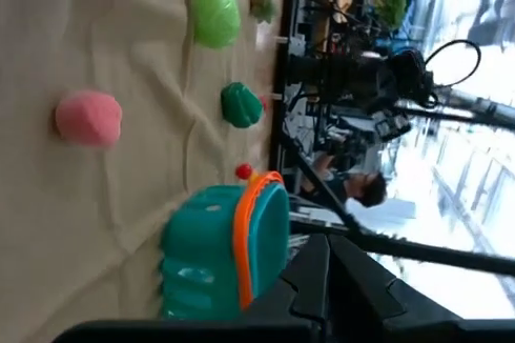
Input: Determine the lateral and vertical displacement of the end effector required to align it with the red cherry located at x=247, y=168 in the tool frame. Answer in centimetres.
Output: left by 9.5 cm, down by 9.0 cm
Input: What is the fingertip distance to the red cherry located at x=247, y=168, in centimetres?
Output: 43.0 cm
